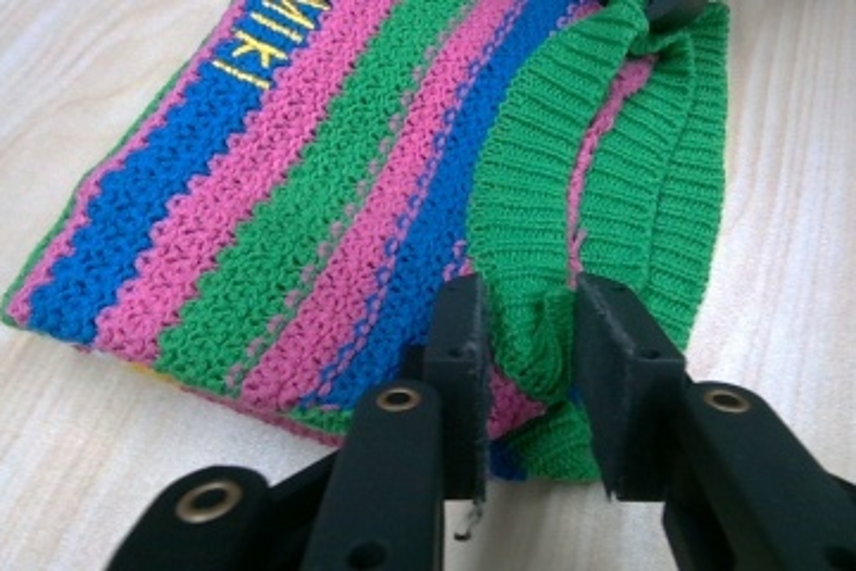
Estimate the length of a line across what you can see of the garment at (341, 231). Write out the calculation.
True size ~ 13.0 cm
Opposite edges: (58, 222), (712, 243)
Apparent size = sqrt((712 - 58)**2 + (243 - 222)**2) = 654 px
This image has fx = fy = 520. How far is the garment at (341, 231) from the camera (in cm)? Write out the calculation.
Distance from the camera = focal length * true size / apparent size = 520 * 13.0 / 654 = 10.3 cm
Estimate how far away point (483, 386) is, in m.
0.081
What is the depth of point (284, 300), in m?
0.092
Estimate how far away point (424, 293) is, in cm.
9.8
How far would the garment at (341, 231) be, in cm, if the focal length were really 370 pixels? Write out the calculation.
Distance from the camera = focal length * true size / apparent size = 370 * 13.0 / 654 = 7.4 cm
